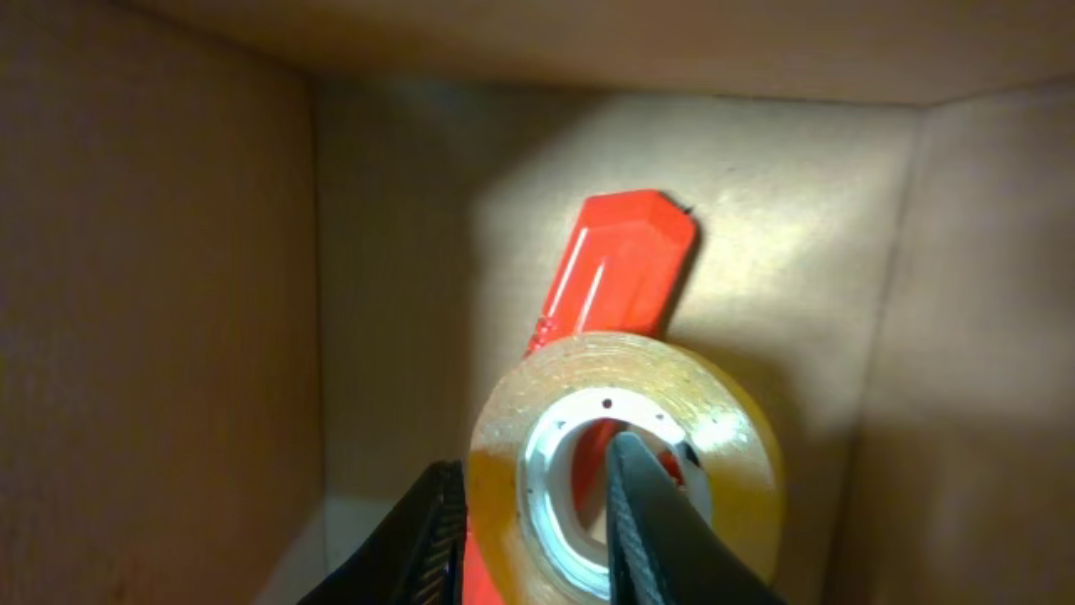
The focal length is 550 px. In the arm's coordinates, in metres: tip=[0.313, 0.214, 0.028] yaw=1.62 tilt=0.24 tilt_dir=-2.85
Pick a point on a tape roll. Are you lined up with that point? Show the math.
Tape roll: at (602, 375)
Spot straight below the gripper: (535, 468)
Gap right in the image ≈ 0.013 m
Gap up in the image ≈ 0.019 m
Image right, in the arm's axes = (cos(yaw), sin(yaw)) = (cos(1.62), sin(1.62)) = (-0.049, 0.999)
Image up, in the arm's axes = (-sin(yaw), cos(yaw)) = (-0.999, -0.049)
Move = gap right × image right + gap up × image up = 0.013 × (-0.049, 0.999) + 0.019 × (-0.999, -0.049) = (-0.020, 0.012) m
New position = tip + move = (0.313, 0.214) + (-0.020, 0.012) = (0.293, 0.226) m
Distance to move = √((-0.020)² + 0.012²) = 0.023 m
Lined up (within 0.02 m)? 0.023 ≥ 0.02, so no
